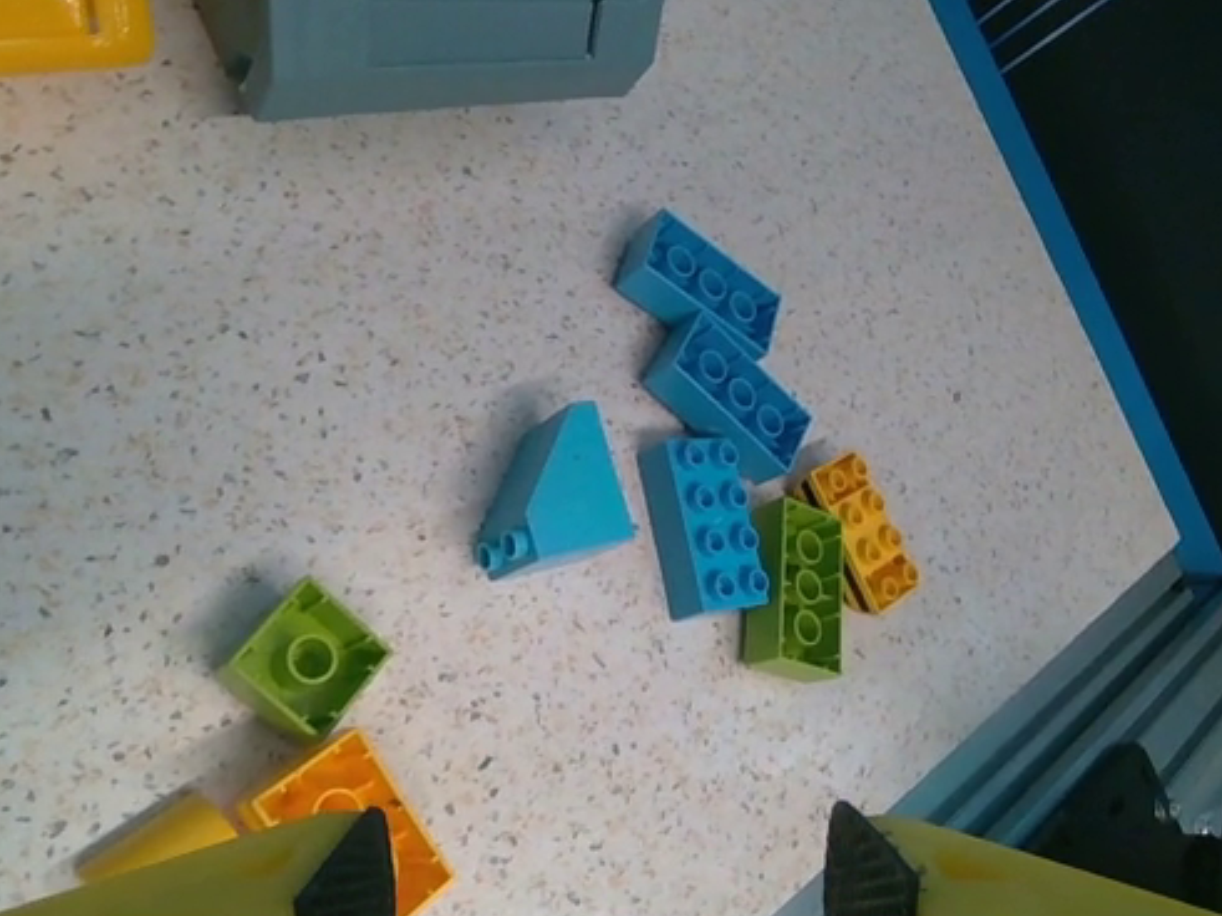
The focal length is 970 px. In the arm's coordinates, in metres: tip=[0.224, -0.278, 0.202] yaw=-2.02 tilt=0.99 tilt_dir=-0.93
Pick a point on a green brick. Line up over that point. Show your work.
Green brick: pixel (312, 655)
Spot straight below the gripper: (175, 869)
Gap right in the picture ≈ 0.023 m
Gap up in the picture ≈ 0.054 m
Picture right, in the arm's axes = (cos(yaw), sin(yaw)) = (cos(-2.02), sin(-2.02)) = (-0.434, -0.901)
Picture up, in the arm's axes = (-sin(yaw), cos(yaw)) = (0.901, -0.434)
Move = gap right · picture right + gap up · picture up = 0.023 · (-0.434, -0.901) + 0.054 · (0.901, -0.434) = (0.039, -0.044) m
Target = tip + move = (0.224, -0.278) + (0.039, -0.044) = (0.263, -0.322) m
Distance to move = √(0.039² + (-0.044)²) = 0.059 m
Lined up already (within 0.02 m)? 0.059 ≥ 0.02, so no
